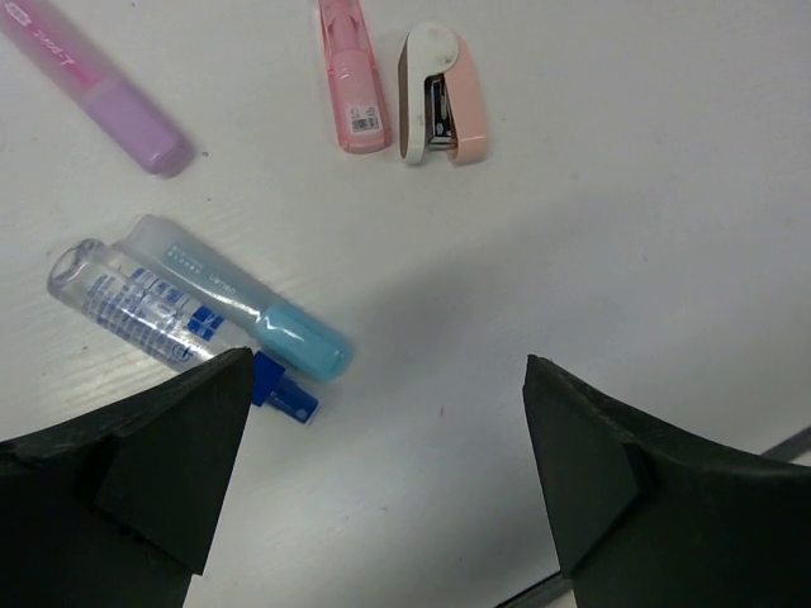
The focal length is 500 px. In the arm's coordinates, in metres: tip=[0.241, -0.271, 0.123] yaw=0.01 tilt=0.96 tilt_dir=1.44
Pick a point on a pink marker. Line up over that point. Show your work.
Pink marker: pixel (34, 25)
Spot straight below the gripper: (355, 354)
Offset right in the image ≈ -0.148 m
Offset up in the image ≈ 0.148 m
Image right, in the arm's axes = (cos(yaw), sin(yaw)) = (cos(0.01), sin(0.01)) = (1.000, 0.010)
Image up, in the arm's axes = (-sin(yaw), cos(yaw)) = (-0.010, 1.000)
Move = offset right * image right + offset up * image up = -0.148 * (1.000, 0.010) + 0.148 * (-0.010, 1.000) = (-0.149, 0.147) m
New position = tip + move = (0.241, -0.271) + (-0.149, 0.147) = (0.092, -0.124) m
Distance to move = sqrt((-0.149)^2 + 0.147^2) = 0.209 m
Lined up before the move (within 0.02 m)? 0.209 >= 0.02, so no
